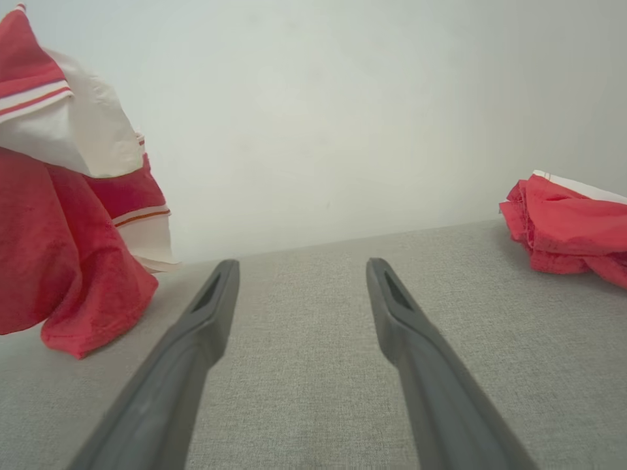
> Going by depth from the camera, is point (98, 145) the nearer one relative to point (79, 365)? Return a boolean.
True
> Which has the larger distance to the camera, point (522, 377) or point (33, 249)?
Point (33, 249)
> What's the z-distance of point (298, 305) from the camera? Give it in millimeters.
306 millimetres
